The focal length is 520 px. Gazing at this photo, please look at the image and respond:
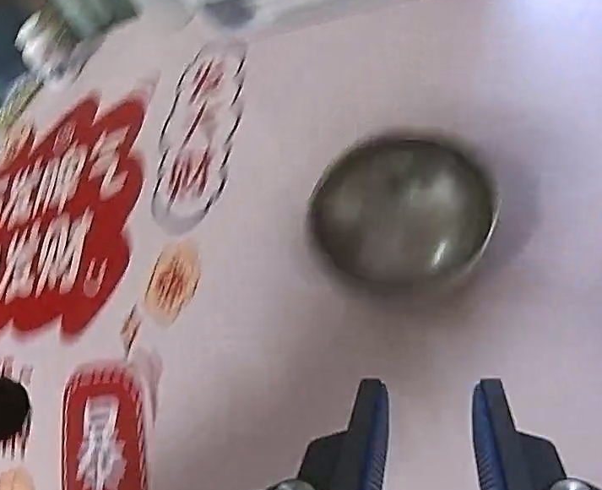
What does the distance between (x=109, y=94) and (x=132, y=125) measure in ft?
0.298

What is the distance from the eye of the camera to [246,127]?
44.7 cm

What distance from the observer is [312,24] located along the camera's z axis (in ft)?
1.588

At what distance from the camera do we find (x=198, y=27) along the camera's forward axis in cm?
56.5

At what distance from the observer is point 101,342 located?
40.4cm

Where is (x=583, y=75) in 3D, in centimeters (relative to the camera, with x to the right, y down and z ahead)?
(21.4, -13.7, 34.4)

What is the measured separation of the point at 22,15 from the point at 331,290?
0.697 m

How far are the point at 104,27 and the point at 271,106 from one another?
448mm

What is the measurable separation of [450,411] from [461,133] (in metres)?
0.200

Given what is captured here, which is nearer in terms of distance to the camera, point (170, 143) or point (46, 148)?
point (170, 143)

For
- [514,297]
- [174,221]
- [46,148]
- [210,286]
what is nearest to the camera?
[514,297]

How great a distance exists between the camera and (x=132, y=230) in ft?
1.460

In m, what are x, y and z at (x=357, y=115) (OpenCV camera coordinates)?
(0.043, -0.104, 0.404)

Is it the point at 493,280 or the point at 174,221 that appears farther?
the point at 174,221

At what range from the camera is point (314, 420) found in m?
0.308

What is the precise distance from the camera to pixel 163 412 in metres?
0.352

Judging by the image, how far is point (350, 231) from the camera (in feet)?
1.008

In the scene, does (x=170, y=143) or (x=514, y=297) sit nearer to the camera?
(x=514, y=297)

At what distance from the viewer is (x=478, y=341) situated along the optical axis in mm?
290

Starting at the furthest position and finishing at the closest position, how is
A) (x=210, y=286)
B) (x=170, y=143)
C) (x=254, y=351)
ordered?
(x=170, y=143)
(x=210, y=286)
(x=254, y=351)

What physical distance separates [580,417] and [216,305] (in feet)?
0.839

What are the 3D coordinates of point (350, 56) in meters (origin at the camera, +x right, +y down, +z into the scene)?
(0.039, -0.169, 0.441)

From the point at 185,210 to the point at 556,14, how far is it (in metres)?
0.364
